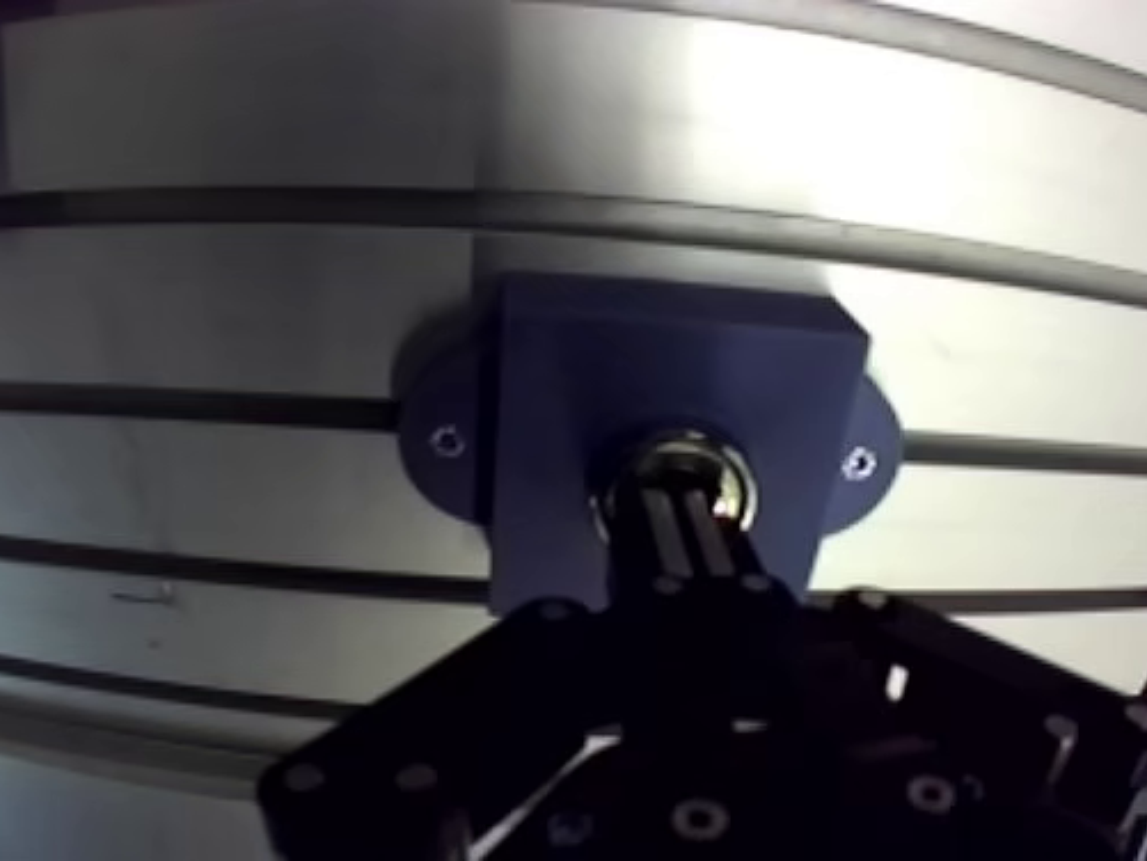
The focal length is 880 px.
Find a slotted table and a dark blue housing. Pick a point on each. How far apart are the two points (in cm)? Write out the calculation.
Slotted table: at (191, 484), depth ≈ 21.5 cm
Dark blue housing: at (671, 367), depth ≈ 17.0 cm
Difference in the image plane ≈ 11.6 cm
Depth difference = 21.5 - 17.0 = 4.5 cm
Straight-line distance = sqrt(difference in the image plane^2 + depth difference^2) = sqrt(11.6^2 + 4.5^2) = 12.4 cm
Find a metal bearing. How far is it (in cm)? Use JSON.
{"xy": [722, 456], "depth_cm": 17.5}
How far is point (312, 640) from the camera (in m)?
0.24
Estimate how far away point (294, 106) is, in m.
0.17
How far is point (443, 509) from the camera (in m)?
0.20
